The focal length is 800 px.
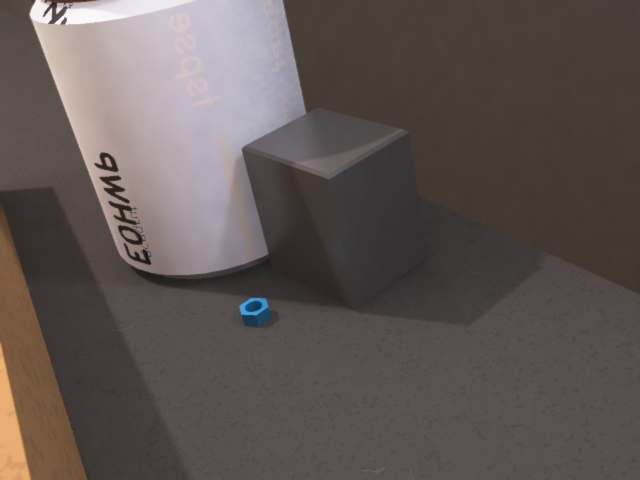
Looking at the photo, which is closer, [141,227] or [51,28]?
[51,28]

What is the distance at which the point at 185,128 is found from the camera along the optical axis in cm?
27.0

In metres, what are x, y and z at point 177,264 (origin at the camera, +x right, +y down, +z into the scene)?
(-0.053, 0.009, 0.300)

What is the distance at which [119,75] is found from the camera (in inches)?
10.26

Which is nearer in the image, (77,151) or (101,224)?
(101,224)

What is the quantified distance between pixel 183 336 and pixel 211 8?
11.1 cm

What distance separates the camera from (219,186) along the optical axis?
0.929 ft

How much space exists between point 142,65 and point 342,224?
0.271 feet

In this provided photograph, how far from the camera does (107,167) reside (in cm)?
28.7

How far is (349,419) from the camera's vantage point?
0.230 meters

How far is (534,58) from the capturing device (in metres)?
0.479

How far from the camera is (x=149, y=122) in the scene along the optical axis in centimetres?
26.9

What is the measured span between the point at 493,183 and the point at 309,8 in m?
0.223

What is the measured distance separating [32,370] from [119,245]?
4.68 inches

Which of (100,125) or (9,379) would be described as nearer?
(9,379)

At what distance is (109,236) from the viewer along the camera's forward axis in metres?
0.352

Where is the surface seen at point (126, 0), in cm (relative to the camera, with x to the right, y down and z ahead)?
(-6.1, -7.5, 25.1)
